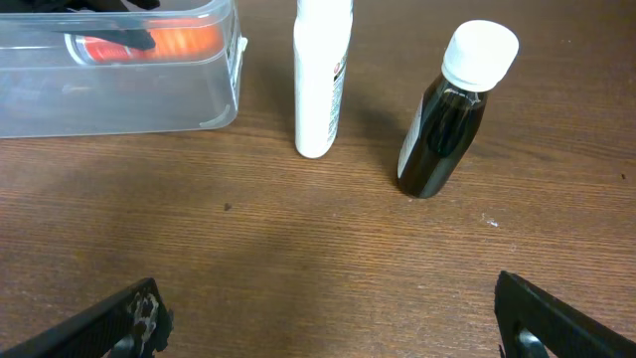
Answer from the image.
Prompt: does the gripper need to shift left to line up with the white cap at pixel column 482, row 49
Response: No.

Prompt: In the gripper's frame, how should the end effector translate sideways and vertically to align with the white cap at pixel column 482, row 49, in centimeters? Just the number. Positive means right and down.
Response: [7.7, -6.4]

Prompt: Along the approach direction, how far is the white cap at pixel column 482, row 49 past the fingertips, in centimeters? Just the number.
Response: 8.9

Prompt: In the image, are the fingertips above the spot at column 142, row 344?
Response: Yes.

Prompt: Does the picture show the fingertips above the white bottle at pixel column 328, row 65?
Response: No.

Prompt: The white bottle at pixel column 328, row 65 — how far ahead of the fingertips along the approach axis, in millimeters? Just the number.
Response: 117

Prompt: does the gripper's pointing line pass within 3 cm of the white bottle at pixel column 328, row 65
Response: No.

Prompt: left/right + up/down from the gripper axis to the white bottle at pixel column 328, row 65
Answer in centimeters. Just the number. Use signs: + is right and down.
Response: [0.7, -5.4]

